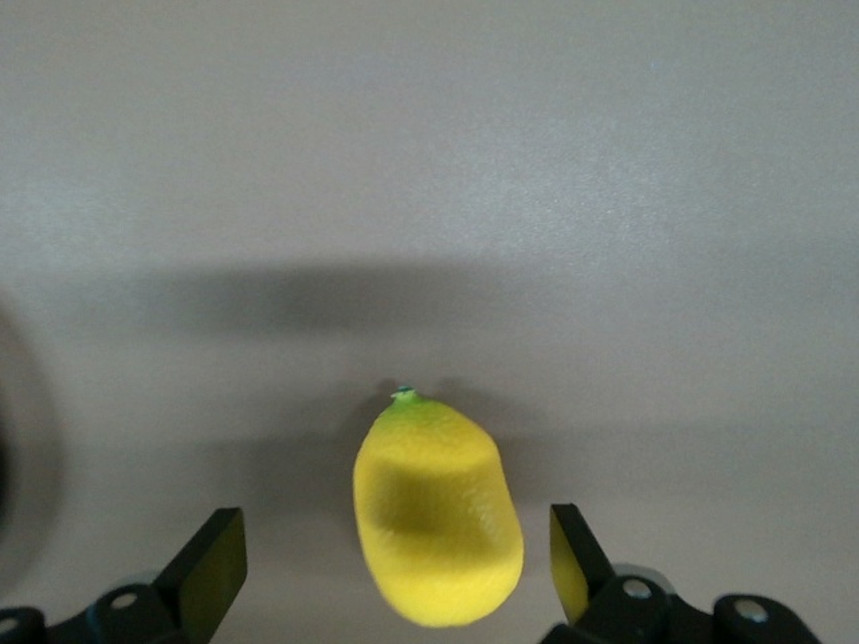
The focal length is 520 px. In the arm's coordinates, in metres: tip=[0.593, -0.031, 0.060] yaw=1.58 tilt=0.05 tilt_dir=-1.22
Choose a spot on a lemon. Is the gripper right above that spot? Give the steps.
Lemon: pixel (439, 533)
Spot straight below the gripper: (401, 498)
Offset right in the picture ≈ 0.013 m
Offset up in the picture ≈ -0.009 m
Picture right, in the arm's axes = (cos(yaw), sin(yaw)) = (cos(1.58), sin(1.58)) = (-0.009, 1.000)
Picture up, in the arm's axes = (-sin(yaw), cos(yaw)) = (-1.000, -0.009)
Move = offset right · picture right + offset up · picture up = 0.013 · (-0.009, 1.000) + (-0.009) · (-1.000, -0.009) = (0.009, 0.013) m
Goal = tip + move = (0.593, -0.031) + (0.009, 0.013) = (0.602, -0.018) m
Length of the move = √(0.009² + 0.013²) = 0.016 m
Lined up (within 0.02 m)? 0.016 < 0.02, so yes
